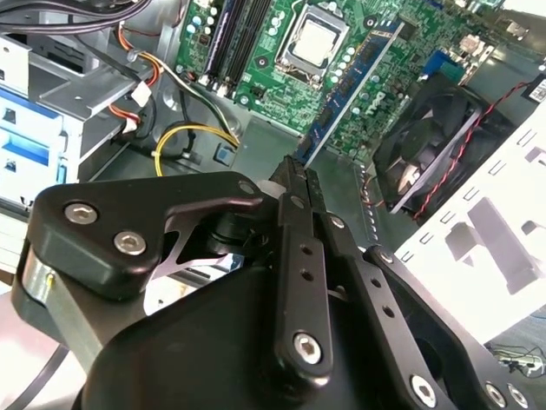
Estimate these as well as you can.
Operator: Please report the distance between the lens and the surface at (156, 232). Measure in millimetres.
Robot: about 81 millimetres
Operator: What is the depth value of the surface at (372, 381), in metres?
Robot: about 0.072 metres
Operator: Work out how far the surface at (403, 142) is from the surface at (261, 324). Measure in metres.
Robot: about 0.258 metres
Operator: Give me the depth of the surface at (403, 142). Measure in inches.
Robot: about 11.6 inches
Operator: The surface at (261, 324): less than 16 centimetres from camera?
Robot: yes
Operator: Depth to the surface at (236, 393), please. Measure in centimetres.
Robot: about 6.1 centimetres
